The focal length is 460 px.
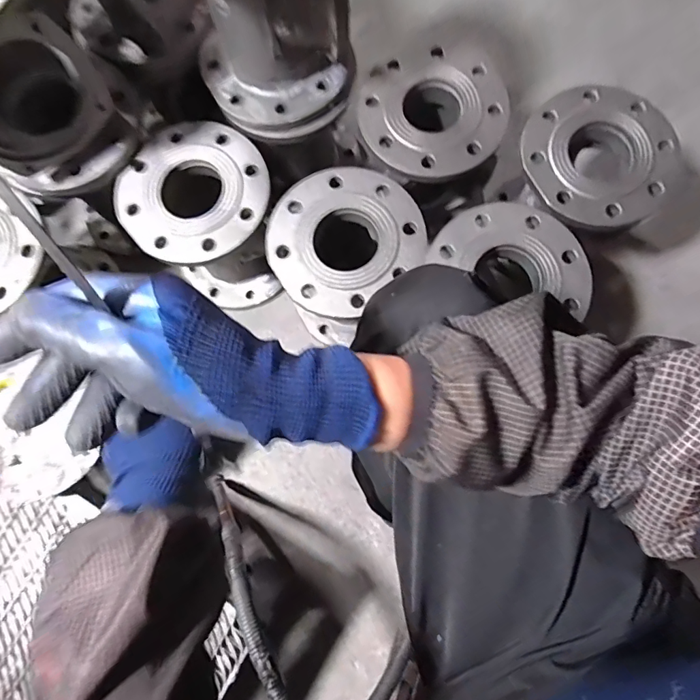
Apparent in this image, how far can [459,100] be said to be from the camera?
0.606 metres

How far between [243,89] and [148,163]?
0.157 m

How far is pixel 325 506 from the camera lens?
723 mm

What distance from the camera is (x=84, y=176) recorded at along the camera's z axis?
0.578m

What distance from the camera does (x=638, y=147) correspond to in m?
0.588

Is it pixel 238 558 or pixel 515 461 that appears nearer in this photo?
pixel 515 461

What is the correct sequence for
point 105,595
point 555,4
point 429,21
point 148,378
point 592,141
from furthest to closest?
point 555,4 → point 429,21 → point 592,141 → point 105,595 → point 148,378

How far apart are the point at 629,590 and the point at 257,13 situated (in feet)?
2.045

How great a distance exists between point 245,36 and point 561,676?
0.669 m

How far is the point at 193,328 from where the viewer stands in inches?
7.97

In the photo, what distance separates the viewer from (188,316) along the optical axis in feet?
0.671

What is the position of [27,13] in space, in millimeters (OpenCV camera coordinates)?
(-300, -314, 426)

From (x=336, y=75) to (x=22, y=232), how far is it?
45.0 centimetres

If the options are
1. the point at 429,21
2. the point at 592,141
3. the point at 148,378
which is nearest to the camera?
the point at 148,378

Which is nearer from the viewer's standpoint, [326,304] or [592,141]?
[326,304]

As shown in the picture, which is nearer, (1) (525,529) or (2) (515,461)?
(2) (515,461)

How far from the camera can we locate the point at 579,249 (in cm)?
56.6

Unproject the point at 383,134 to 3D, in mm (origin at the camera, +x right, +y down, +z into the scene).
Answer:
(43, -283, 601)

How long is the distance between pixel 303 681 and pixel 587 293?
2.187 ft

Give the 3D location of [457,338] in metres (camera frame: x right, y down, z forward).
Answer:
(0.057, -0.006, 0.244)

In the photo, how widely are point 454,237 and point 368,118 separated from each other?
0.650 feet

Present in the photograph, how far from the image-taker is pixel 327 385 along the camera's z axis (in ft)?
0.715

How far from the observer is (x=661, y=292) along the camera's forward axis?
2.631 ft
